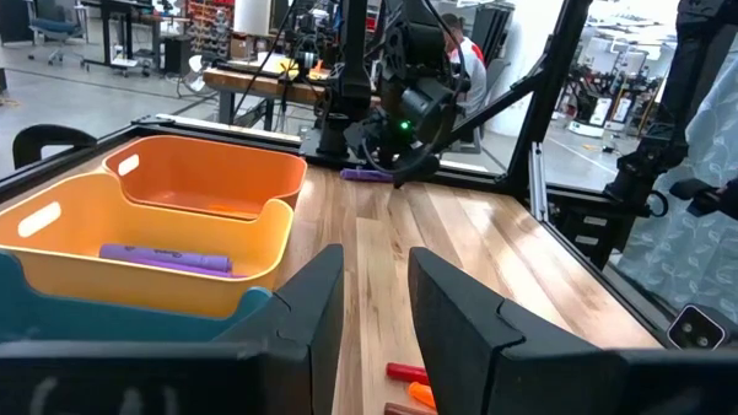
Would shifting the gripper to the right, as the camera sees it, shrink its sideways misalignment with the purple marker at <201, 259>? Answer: No
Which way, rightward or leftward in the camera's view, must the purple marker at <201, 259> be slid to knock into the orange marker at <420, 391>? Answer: Rightward
